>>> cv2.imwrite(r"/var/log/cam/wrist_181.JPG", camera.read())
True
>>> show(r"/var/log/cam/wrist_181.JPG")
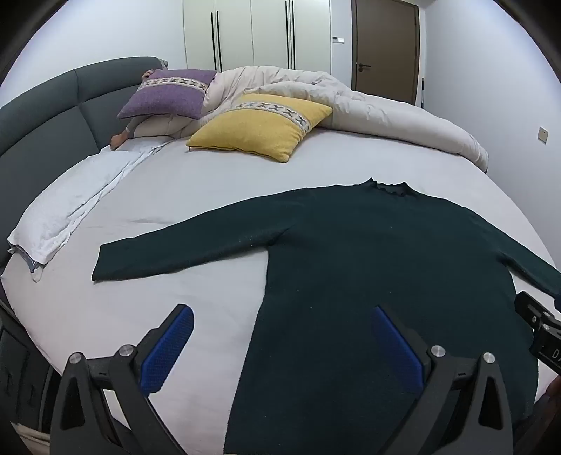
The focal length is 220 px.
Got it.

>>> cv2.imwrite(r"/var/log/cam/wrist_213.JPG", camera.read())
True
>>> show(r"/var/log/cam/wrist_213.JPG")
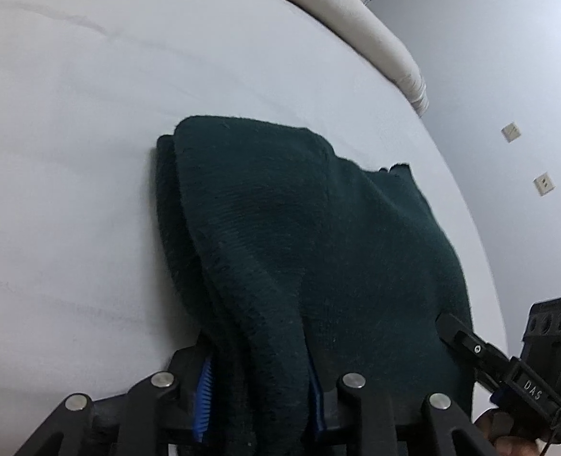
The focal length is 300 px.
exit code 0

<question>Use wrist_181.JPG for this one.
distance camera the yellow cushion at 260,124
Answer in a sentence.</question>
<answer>The depth is 60.4 cm.</answer>
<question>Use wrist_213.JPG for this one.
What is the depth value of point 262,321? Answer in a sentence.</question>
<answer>I'd estimate 8.6 cm.</answer>
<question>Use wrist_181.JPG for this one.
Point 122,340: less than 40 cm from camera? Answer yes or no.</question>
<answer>Yes.</answer>
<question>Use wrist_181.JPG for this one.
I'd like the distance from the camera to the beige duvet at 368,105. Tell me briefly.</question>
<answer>Close to 69.1 cm.</answer>
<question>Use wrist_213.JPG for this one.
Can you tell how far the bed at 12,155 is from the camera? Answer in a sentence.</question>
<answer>The camera is 8.0 cm from the bed at 12,155.</answer>
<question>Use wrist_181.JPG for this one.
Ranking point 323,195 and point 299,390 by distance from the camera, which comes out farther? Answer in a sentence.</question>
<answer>Point 323,195 is further away.</answer>
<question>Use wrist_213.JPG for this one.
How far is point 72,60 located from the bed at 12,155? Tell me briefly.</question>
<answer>About 8.0 cm, straight-line.</answer>
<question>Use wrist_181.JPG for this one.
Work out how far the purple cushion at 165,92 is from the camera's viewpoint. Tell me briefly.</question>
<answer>Depth: 69.3 cm.</answer>
